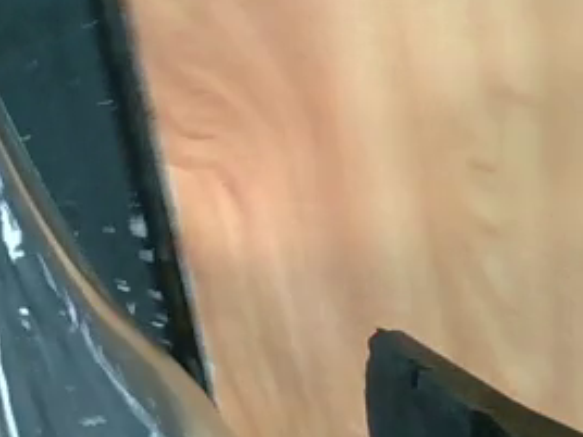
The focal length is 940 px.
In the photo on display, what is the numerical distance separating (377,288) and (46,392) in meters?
0.097

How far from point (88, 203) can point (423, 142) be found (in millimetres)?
91

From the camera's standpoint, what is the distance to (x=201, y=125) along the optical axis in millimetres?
246

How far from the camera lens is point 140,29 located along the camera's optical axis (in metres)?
0.242

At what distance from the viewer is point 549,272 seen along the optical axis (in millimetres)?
243

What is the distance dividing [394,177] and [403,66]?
0.091ft

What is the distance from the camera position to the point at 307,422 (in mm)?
262

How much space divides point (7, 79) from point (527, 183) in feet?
0.452

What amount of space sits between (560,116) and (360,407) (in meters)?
0.091

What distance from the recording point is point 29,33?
246 millimetres

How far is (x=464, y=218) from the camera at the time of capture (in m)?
0.242

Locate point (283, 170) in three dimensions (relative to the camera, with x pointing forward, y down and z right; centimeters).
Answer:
(24.6, -1.2, -0.3)

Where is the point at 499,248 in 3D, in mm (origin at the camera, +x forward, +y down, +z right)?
(243, 8, 50)

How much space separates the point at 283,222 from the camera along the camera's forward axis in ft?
0.818

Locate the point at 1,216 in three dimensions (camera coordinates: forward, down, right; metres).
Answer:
(0.251, -0.001, -0.081)

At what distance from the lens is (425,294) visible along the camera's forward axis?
0.249 meters

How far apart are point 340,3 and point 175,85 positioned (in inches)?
1.85

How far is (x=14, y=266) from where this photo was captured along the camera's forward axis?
0.828 feet
